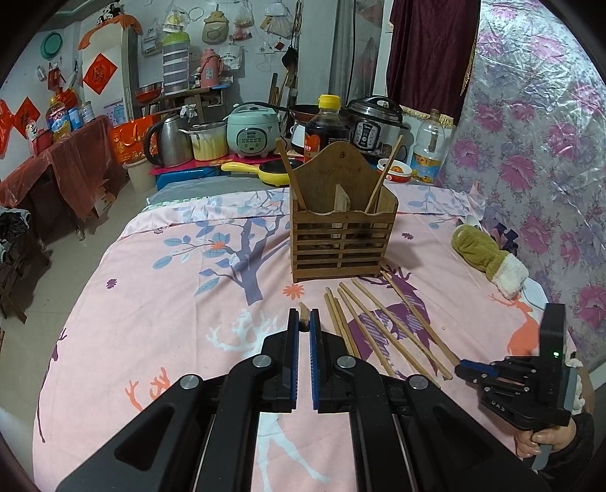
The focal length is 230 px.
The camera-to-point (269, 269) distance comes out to 0.372 m.
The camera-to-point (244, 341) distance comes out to 0.268 m.
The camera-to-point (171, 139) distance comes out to 0.745 m.
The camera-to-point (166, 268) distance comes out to 0.359 m.
